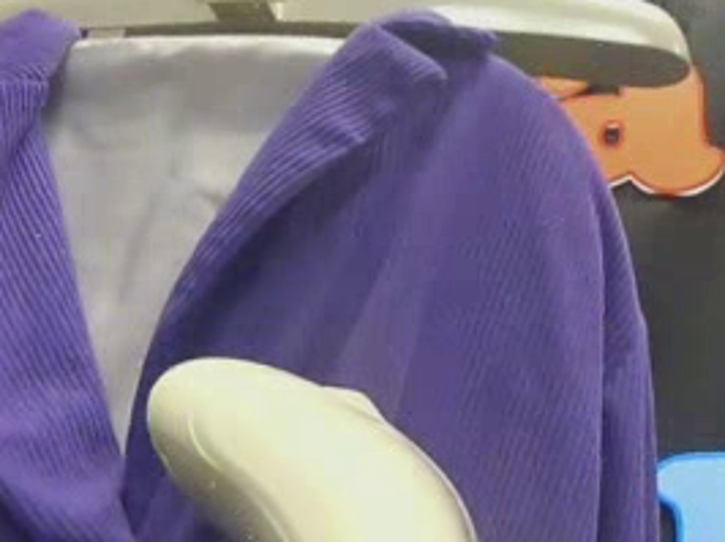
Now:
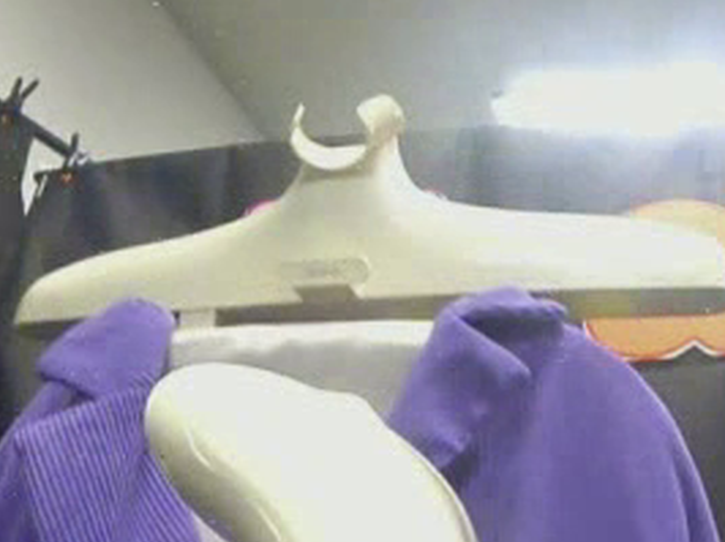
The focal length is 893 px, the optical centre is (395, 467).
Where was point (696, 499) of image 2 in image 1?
[617, 252]
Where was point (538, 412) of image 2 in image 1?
[451, 126]
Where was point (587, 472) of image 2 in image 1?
[498, 192]
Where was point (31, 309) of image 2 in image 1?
out of view
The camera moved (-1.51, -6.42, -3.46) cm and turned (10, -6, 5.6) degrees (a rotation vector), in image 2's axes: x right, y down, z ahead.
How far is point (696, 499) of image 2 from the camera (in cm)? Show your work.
In image 1: (617, 252)
Lens distortion: too large to triangulate
Estimated depth ≈ 34.9 cm
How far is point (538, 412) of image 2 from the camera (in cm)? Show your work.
In image 1: (451, 126)
Lens distortion: too large to triangulate
Estimated depth ≈ 35.4 cm
